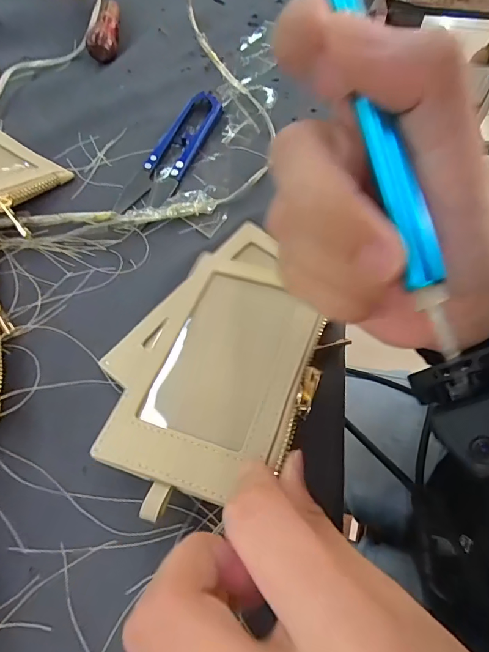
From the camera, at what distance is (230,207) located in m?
0.24

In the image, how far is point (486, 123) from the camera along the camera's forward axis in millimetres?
1530

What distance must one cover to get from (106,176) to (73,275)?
7.2 cm

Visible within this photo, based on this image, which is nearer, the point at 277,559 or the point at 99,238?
the point at 277,559

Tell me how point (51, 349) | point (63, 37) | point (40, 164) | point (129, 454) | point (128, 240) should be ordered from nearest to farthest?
point (129, 454) → point (51, 349) → point (128, 240) → point (40, 164) → point (63, 37)

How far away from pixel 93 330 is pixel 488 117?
1.87 meters

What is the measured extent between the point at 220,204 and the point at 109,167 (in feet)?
0.26

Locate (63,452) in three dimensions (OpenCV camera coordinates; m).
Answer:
(-0.077, 0.054, 0.190)

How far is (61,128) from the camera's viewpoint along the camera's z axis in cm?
28.0

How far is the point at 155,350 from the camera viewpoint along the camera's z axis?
19.8cm

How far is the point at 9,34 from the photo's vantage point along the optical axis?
1.066 ft

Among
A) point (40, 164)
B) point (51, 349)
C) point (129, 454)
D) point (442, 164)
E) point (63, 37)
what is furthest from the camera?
point (63, 37)

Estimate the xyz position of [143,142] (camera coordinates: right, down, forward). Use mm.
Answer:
(-64, -121, 273)

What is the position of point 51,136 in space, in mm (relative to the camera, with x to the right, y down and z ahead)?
(-123, -124, 277)

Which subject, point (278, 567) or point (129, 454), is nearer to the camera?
point (278, 567)

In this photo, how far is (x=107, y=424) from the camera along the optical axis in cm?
17.9

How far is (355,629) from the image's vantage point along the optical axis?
9.3cm

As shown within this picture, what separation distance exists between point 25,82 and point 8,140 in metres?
0.06

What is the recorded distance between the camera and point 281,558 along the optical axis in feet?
0.33

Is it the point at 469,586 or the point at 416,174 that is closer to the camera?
the point at 416,174

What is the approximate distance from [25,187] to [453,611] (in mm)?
357

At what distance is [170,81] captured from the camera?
297mm

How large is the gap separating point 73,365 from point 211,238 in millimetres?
95
